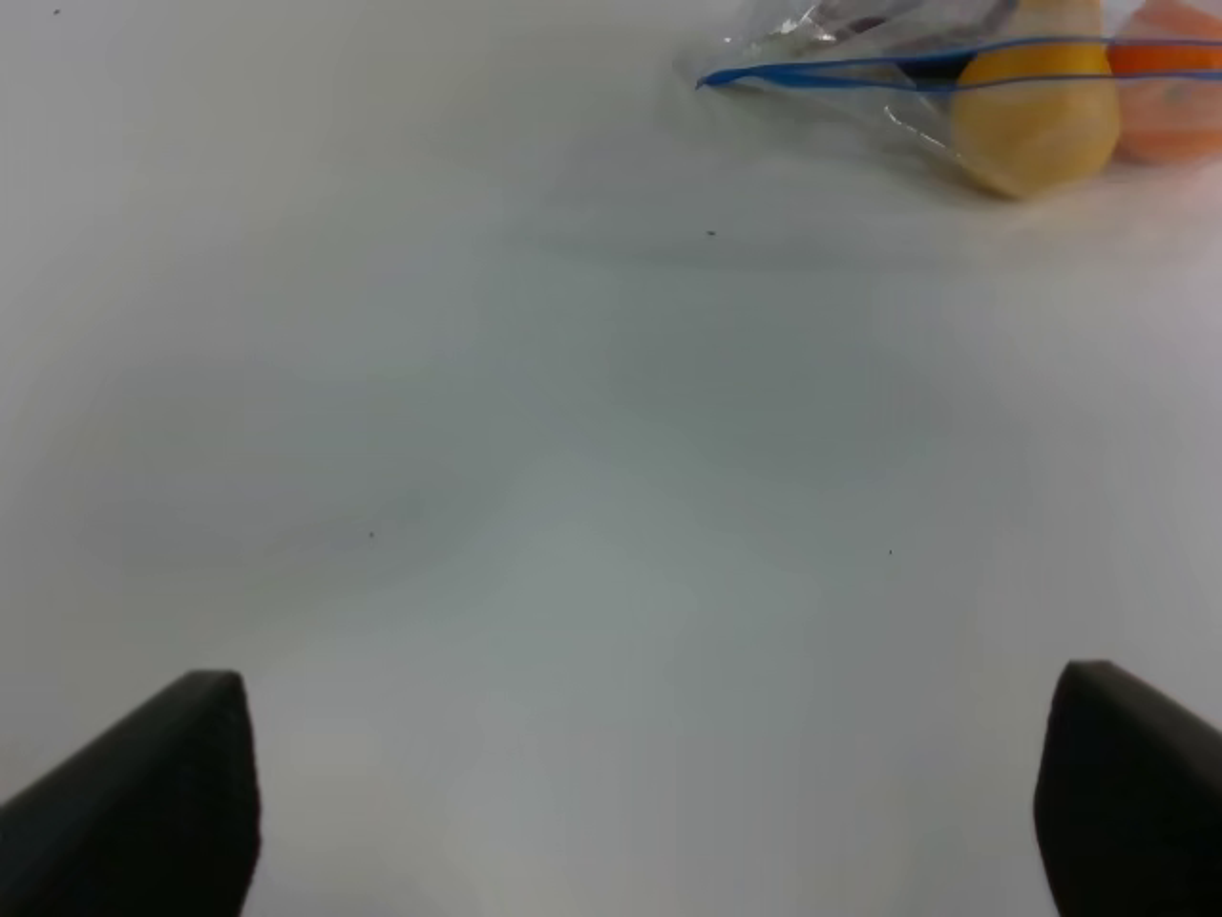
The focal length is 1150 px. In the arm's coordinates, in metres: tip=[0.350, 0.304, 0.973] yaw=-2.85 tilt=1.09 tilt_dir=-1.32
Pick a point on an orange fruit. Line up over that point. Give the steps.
Orange fruit: at (1169, 115)
Spot straight below the gripper: below the picture
Error right in the picture ≈ 0.221 m
Error up in the picture ≈ 0.332 m
Picture right, in the arm's axes = (cos(yaw), sin(yaw)) = (cos(-2.85), sin(-2.85)) = (-0.958, -0.287)
Picture up, in the arm's axes = (-sin(yaw), cos(yaw)) = (0.287, -0.958)
Move = error right × picture right + error up × picture up = 0.221 × (-0.958, -0.287) + 0.332 × (0.287, -0.958) = (-0.116, -0.381) m
Goal = tip + move = (0.350, 0.304) + (-0.116, -0.381) = (0.234, -0.077) m
Length of the move = √((-0.116)² + (-0.381)²) = 0.398 m
Lined up before the move (within 0.02 m)? 0.398 ≥ 0.02, so no
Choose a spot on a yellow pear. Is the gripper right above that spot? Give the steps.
Yellow pear: at (1028, 138)
Spot straight below the gripper: below the picture
Error right in the picture ≈ 0.167 m
Error up in the picture ≈ 0.327 m
Picture right, in the arm's axes = (cos(yaw), sin(yaw)) = (cos(-2.85), sin(-2.85)) = (-0.958, -0.287)
Picture up, in the arm's axes = (-sin(yaw), cos(yaw)) = (0.287, -0.958)
Move = error right × picture right + error up × picture up = 0.167 × (-0.958, -0.287) + 0.327 × (0.287, -0.958) = (-0.066, -0.361) m
Goal = tip + move = (0.350, 0.304) + (-0.066, -0.361) = (0.284, -0.057) m
Length of the move = √((-0.066)² + (-0.361)²) = 0.367 m
Lined up (within 0.02 m)? 0.367 ≥ 0.02, so no
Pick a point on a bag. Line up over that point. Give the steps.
Bag: at (1028, 94)
Spot straight below the gripper: below the picture
Error right in the picture ≈ 0.162 m
Error up in the picture ≈ 0.330 m
Picture right, in the arm's axes = (cos(yaw), sin(yaw)) = (cos(-2.85), sin(-2.85)) = (-0.958, -0.287)
Picture up, in the arm's axes = (-sin(yaw), cos(yaw)) = (0.287, -0.958)
Move = error right × picture right + error up × picture up = 0.162 × (-0.958, -0.287) + 0.330 × (0.287, -0.958) = (-0.060, -0.363) m
Goal = tip + move = (0.350, 0.304) + (-0.060, -0.363) = (0.290, -0.059) m
Length of the move = √((-0.060)² + (-0.363)²) = 0.368 m
Lined up before the move (within 0.02 m)? 0.368 ≥ 0.02, so no
